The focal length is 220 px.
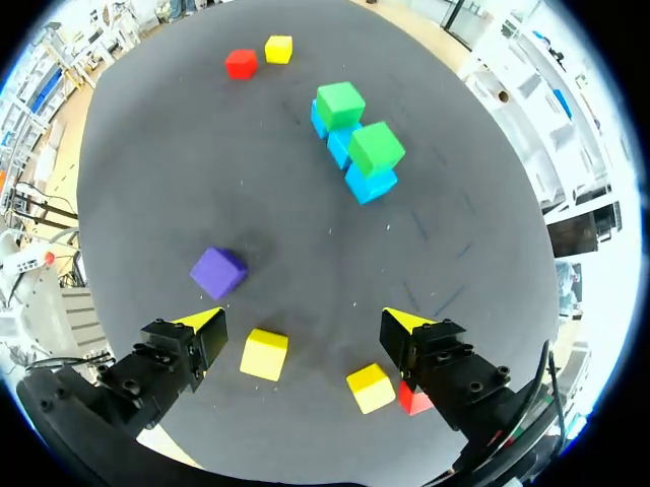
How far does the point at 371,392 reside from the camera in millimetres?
130

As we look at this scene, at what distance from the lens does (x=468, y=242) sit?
0.19 m

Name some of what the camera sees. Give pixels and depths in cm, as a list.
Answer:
- purple cube (216,272): 14.2 cm
- yellow cube (264,355): 13.4 cm

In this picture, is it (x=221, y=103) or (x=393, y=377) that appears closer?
(x=393, y=377)

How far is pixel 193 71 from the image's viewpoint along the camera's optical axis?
209mm

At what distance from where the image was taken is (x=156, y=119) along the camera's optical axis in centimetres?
19.4

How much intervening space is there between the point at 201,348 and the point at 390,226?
0.561ft

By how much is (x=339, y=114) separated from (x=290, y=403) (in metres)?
0.25

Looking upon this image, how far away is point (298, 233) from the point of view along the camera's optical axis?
0.589 feet

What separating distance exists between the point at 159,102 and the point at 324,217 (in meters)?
0.28

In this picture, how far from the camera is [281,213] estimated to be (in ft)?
0.59

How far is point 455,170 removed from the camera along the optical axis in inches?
7.85

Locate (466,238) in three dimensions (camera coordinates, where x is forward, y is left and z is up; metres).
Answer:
(0.187, -0.166, -0.002)

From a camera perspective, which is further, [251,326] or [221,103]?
[221,103]

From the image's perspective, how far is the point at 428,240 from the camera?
7.26 inches

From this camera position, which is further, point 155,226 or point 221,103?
point 221,103

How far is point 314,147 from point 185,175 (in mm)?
132

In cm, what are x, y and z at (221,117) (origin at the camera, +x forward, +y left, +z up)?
(19.6, 10.0, 13.2)
